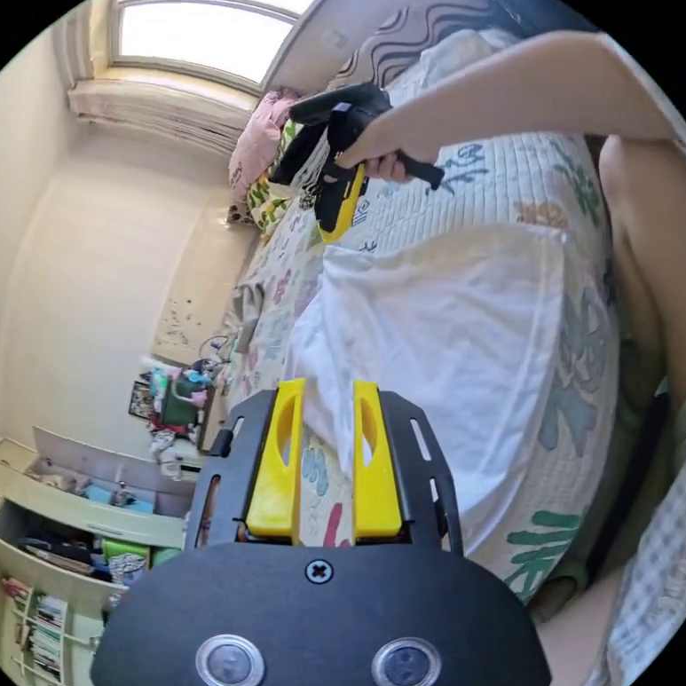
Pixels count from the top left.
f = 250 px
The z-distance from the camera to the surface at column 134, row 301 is 1.69 metres.
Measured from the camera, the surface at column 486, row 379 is 0.17 metres away.
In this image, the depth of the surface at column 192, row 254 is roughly 1.92 metres.
